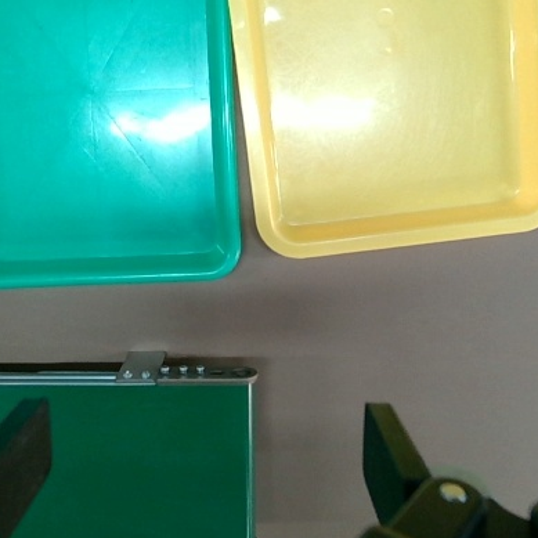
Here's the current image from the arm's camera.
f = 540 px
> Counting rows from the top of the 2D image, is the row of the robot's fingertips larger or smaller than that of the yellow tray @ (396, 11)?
Larger.
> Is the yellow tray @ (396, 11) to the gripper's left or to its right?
Right.
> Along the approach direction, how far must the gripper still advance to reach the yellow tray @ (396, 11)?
Approximately 32.3 cm.
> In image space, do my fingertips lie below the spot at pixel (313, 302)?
Yes.
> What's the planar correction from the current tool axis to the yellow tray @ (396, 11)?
14.3 cm to the right, 20.5 cm up.
